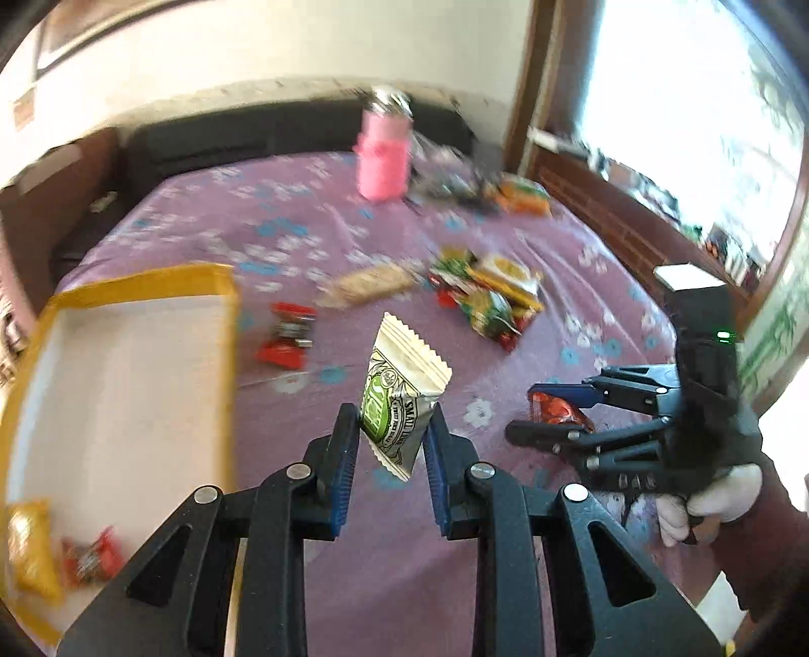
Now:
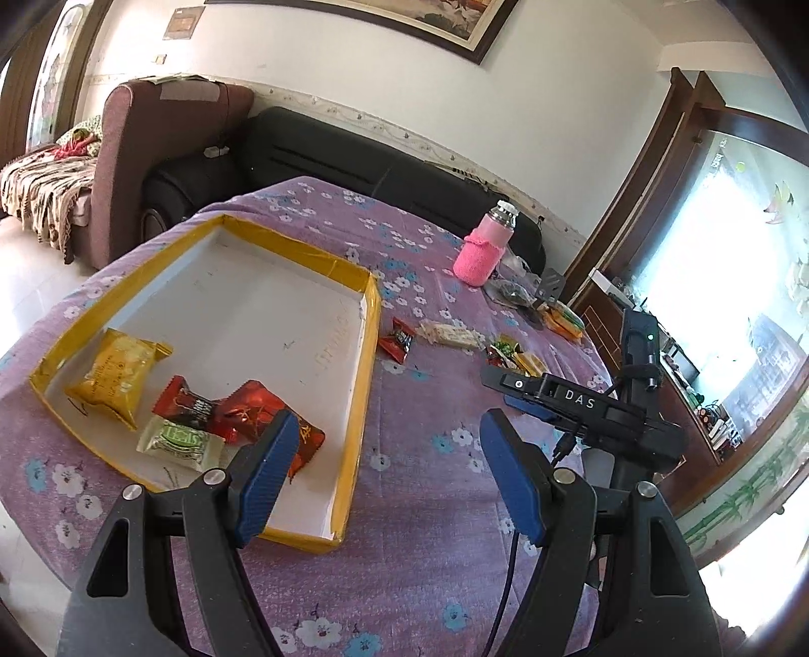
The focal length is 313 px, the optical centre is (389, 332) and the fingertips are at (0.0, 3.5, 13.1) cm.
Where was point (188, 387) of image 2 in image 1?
[74, 544]
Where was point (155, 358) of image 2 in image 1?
[41, 519]
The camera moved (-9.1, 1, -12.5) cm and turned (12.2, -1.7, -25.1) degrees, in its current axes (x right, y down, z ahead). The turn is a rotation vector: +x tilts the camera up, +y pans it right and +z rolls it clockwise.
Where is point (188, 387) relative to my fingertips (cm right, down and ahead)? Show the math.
Same point in image 1: (74, 544)
Lens distortion: too large to triangulate
Depth by eye ≈ 19.5 cm
Right of the camera ≈ -14.9 cm
Down from the camera ≈ 4.2 cm
Offset = (right, down, depth) - fingertips = (-14.9, 4.2, 19.5) - (0.0, 3.5, 13.1) = (-14.9, 0.7, 6.4) cm
Between the fingers? no
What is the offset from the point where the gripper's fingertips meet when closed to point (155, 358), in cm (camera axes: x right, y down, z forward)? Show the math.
Same point in image 1: (41, 519)
Lens distortion: too large to triangulate
Depth by eye ≈ 18.8 cm
Right of the camera ≈ -17.7 cm
Down from the camera ≈ 2.0 cm
Offset = (right, down, depth) - fingertips = (-17.7, 2.0, 18.8) - (0.0, 3.5, 13.1) = (-17.7, -1.5, 5.7) cm
Between the fingers? no
